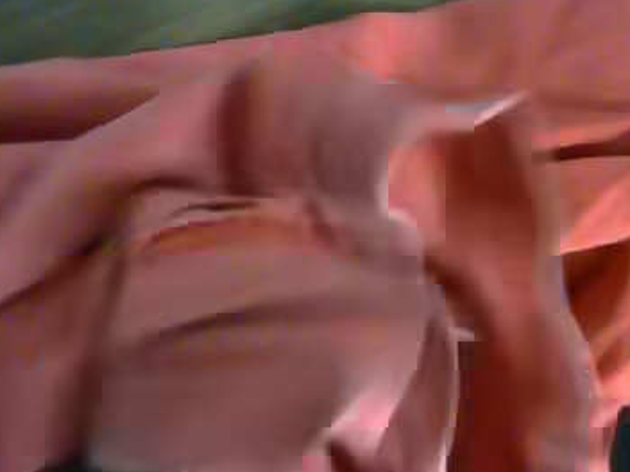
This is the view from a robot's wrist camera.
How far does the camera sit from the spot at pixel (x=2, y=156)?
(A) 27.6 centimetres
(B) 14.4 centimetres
B
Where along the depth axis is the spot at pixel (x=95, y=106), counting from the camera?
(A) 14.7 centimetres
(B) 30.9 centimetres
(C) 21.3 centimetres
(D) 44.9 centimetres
A
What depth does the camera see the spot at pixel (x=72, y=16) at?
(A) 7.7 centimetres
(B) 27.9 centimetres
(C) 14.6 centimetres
C
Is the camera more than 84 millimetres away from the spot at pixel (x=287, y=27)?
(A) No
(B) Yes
B
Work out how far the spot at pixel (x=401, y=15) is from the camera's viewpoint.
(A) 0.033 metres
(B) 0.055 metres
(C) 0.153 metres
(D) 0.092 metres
C
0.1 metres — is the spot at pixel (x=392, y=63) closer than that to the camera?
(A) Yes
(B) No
B
